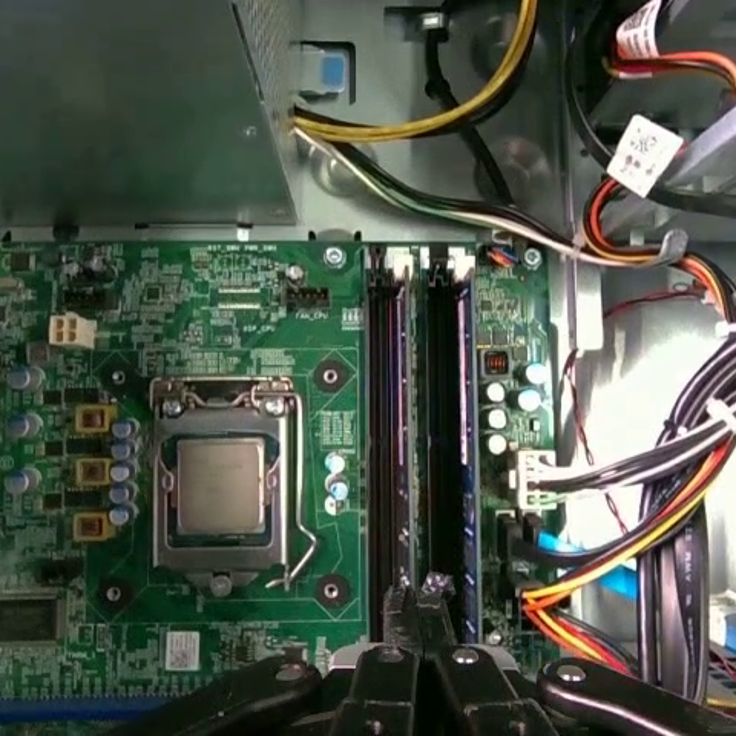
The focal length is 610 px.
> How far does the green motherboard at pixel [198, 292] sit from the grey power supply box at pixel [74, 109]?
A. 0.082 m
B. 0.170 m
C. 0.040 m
A
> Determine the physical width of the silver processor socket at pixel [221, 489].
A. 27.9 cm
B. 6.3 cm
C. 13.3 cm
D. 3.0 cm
D
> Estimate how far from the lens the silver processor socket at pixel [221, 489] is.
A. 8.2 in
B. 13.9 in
A
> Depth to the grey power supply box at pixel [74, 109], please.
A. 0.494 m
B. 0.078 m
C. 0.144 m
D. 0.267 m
C
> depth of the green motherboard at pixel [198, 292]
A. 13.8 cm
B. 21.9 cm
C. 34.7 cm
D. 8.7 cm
B
